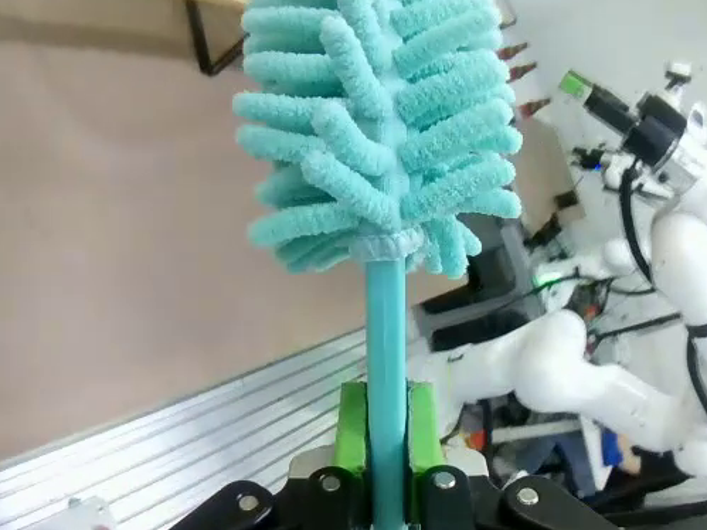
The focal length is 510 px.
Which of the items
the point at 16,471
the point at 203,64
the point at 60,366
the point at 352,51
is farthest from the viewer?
the point at 203,64

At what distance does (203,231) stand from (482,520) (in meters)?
0.60

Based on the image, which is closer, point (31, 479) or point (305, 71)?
point (305, 71)

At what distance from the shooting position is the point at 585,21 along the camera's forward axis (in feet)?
10.00

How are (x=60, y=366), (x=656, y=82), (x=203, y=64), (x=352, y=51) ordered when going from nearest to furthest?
(x=352, y=51) < (x=60, y=366) < (x=203, y=64) < (x=656, y=82)

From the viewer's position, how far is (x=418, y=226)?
12.1cm

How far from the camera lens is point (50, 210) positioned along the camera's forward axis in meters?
0.49

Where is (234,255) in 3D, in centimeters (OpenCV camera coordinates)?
(-15.8, -1.3, 67.2)

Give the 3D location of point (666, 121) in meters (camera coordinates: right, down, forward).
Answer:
(0.387, -0.183, 0.541)

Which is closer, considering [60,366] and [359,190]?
[359,190]

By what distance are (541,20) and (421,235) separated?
377.1cm

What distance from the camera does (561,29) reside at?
10.345 feet

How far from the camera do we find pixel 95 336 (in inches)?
19.38

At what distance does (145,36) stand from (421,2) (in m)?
0.67

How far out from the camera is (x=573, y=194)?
8.022 ft

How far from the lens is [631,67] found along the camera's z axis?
2.96 meters

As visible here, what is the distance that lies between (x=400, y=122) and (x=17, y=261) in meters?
0.48

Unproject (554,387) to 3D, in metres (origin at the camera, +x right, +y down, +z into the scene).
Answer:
(0.340, 0.207, 0.809)

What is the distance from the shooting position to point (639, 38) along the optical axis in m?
2.87

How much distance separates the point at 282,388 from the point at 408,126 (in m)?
0.78

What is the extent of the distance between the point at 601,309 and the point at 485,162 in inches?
106.45

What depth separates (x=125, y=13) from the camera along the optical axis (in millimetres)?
623

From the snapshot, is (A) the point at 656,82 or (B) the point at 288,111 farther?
(A) the point at 656,82
